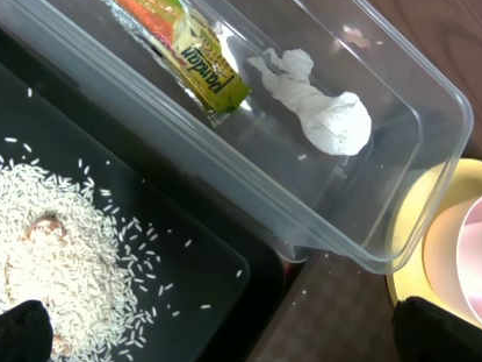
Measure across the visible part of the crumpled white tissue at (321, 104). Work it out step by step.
Physical size ≈ 9.2 cm
Endpoints: (282, 56), (359, 150)
Apparent size = √((359 - 282)² + (150 - 56)²) = 122 px
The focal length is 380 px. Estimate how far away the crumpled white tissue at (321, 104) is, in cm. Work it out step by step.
Distance = focal length · physical size / apparent size = 380 · 9.2 / 122 = 28.7 cm
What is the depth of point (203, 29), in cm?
28.3
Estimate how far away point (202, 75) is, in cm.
28.0
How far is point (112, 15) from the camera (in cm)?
27.7
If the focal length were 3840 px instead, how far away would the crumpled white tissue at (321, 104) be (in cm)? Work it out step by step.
Distance = focal length · physical size / apparent size = 3840 · 9.2 / 122 = 289.6 cm
